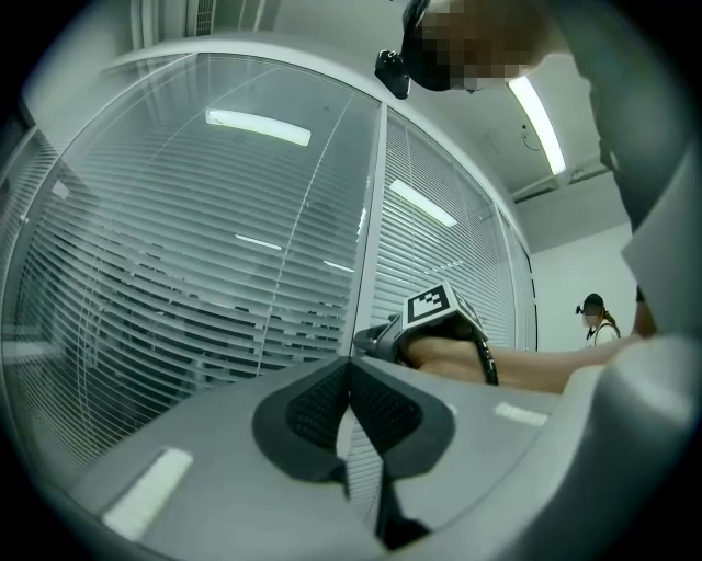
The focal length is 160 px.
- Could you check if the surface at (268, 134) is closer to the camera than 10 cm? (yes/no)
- no
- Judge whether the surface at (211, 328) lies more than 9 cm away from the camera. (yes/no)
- yes
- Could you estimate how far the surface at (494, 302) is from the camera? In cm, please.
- Approximately 66.5 cm.
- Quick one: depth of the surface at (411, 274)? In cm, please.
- Roughly 44.1 cm.
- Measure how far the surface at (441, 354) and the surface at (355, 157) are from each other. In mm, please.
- About 551 mm, straight-line.
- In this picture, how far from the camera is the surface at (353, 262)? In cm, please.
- Somewhere near 36.4 cm.
